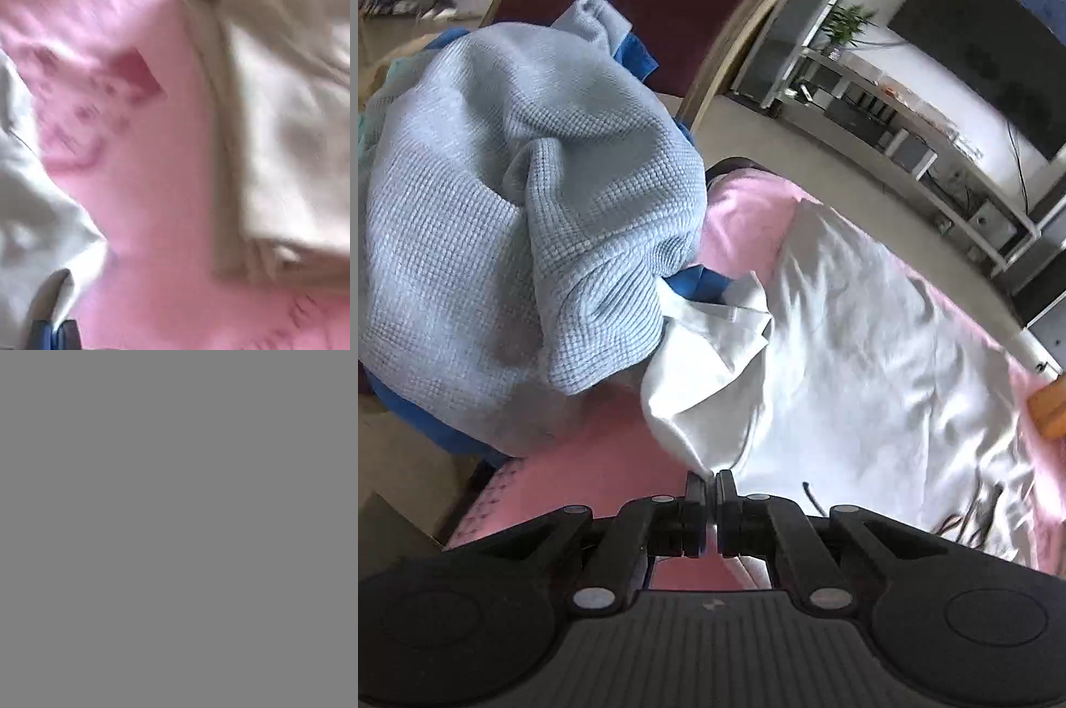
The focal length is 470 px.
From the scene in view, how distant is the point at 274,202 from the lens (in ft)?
0.666

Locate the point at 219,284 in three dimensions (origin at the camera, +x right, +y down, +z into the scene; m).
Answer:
(0.022, 0.051, 0.218)

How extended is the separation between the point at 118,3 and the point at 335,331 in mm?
286

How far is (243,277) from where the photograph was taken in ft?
0.710

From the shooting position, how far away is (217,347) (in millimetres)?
202

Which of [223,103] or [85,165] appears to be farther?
[85,165]

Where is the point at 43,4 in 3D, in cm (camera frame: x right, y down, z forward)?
(-11.2, -15.7, 39.4)

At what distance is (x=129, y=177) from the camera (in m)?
0.267

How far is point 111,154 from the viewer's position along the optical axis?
0.920 ft

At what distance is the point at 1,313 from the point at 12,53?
0.737 ft

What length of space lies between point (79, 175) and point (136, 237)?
0.061 meters

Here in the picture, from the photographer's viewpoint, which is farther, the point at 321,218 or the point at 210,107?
the point at 210,107

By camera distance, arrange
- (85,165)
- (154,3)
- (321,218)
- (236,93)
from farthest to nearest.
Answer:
(154,3)
(85,165)
(236,93)
(321,218)

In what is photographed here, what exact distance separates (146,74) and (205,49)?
0.052 metres

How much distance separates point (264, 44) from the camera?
24.4 cm

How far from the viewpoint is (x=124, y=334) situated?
213 mm

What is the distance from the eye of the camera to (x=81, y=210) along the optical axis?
9.74 inches

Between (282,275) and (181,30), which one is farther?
(181,30)

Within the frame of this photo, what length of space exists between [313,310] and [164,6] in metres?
0.241

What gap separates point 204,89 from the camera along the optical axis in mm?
283

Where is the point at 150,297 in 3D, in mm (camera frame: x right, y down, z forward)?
(-11, 59, 223)

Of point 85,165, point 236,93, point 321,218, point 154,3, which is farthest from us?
point 154,3

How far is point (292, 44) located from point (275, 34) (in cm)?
1.2
